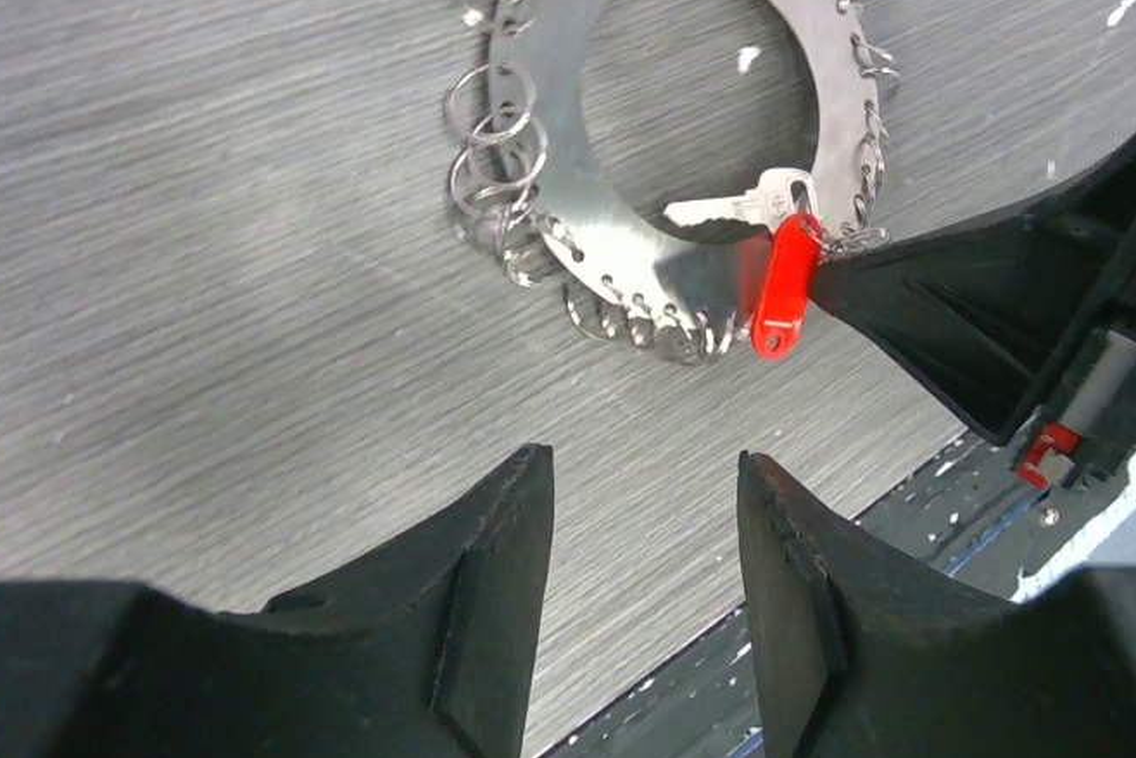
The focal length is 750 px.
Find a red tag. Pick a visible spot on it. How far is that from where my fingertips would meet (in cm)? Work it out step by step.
Where the fingertips would meet: at (641, 460), depth ≈ 14.9 cm
Red tag: at (793, 261), depth ≈ 24.2 cm
Ahead = object depth - fingertip depth = 24.2 - 14.9 = 9.3 cm
Right of the fingertips ≈ 4.8 cm
Down from the fingertips ≈ -5.3 cm
Distance = √(ahead² + right² + down²) = √(9.3² + 4.8² + (-5.3)²) = 11.7 cm
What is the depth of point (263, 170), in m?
0.185
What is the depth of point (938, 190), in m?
0.314
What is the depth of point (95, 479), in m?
0.178
